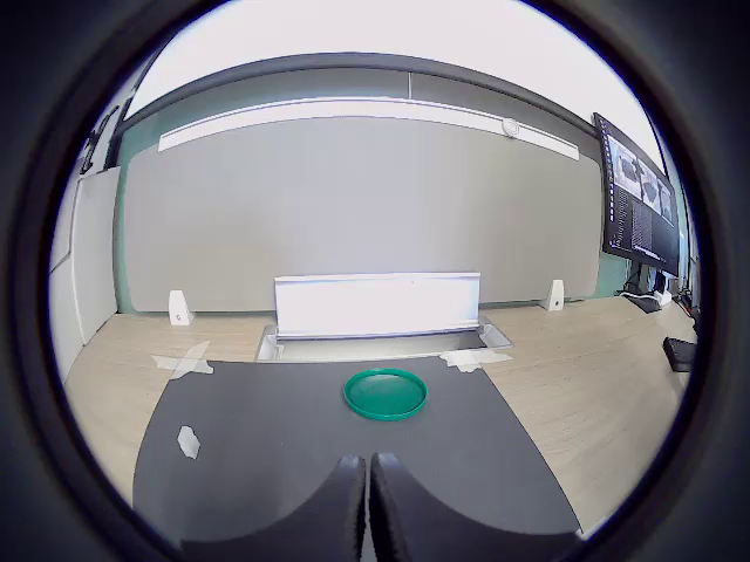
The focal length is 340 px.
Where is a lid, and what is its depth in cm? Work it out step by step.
Location: (384, 392)
Opposite edges: (343, 394), (428, 394)
Size in the image = 428 - 343 = 85 px
True size ~ 8.8 cm
Distance = focal length * true size / size in the image = 340 * 8.8 / 85 = 35.2 cm
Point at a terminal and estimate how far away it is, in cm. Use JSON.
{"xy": [186, 440], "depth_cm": 20.3}
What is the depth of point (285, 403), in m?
0.313
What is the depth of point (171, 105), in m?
0.371
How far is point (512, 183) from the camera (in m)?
0.477
